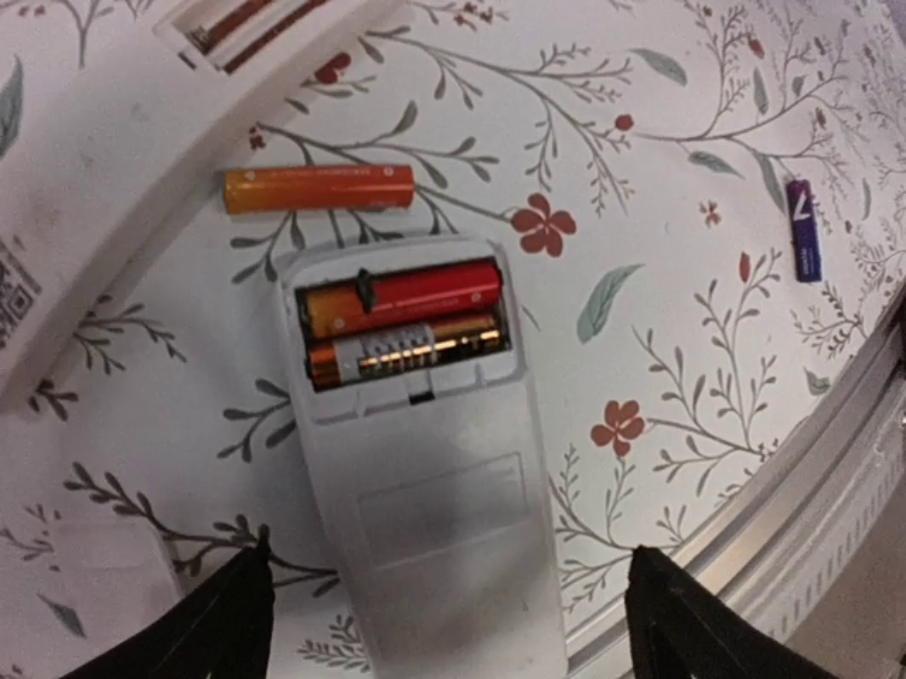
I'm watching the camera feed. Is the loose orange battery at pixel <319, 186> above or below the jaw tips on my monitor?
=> Above.
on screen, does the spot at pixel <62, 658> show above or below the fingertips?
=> Below.
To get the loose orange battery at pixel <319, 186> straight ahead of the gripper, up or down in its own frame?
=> up
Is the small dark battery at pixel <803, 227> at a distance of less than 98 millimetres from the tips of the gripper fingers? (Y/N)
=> N.
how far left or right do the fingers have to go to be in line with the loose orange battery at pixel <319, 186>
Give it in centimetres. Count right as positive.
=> -2.9
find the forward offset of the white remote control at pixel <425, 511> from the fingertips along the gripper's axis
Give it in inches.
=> 0.5
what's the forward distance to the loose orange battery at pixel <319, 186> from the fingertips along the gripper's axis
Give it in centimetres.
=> 4.1
